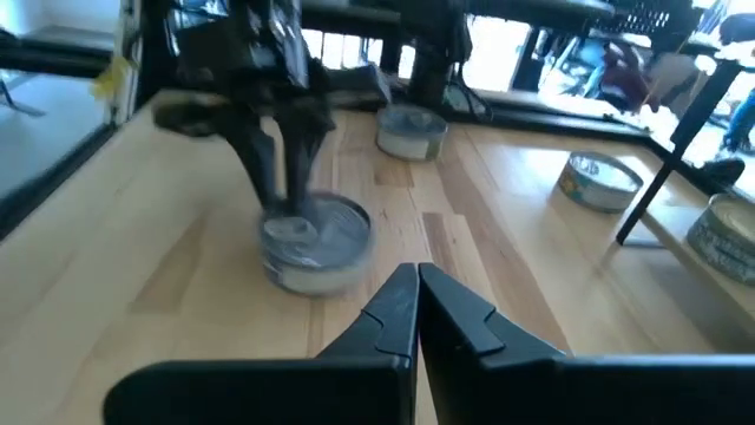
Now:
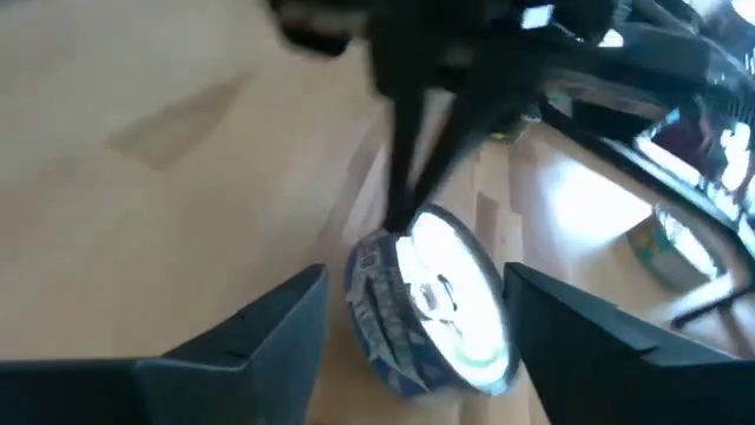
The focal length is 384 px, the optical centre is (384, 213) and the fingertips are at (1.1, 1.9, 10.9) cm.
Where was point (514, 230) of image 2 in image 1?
[462, 227]
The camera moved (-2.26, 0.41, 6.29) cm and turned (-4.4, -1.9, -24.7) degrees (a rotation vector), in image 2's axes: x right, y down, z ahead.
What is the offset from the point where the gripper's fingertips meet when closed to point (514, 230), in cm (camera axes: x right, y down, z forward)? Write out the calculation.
Same point in image 1: (462, 227)
Lens distortion: small
Corrected for the turn = (462, 227) rotated by (4.4, 1.9, 24.7) degrees = (468, 233)
Shift in x = 468 - 514 = -46 px
Pixels from centre = 468 - 384 = 84 px
Depth = (focal length × move right - pixels from centre × move ahead) / shift = (384 × (-2.26) - 84 × 6.29) / (-46) = (-867.84 - 528.36) / (-46) = -1396.2 / (-46) = 30.4 cm
Right of the camera = (x - centre x) × depth / focal length = (514 - 384) × 30.4 / 384 = 10.3 cm
Down from the camera = (y - centre y) × depth / focal length = (230 - 213) × 30.4 / 384 = 1.3 cm
From the fingertips = (right, down, depth) - fingertips = (10.3, 1.3, 30.4) - (1.1, 1.9, 10.9) = (9.2, -0.6, 19.5) cm
Between the fingers? no
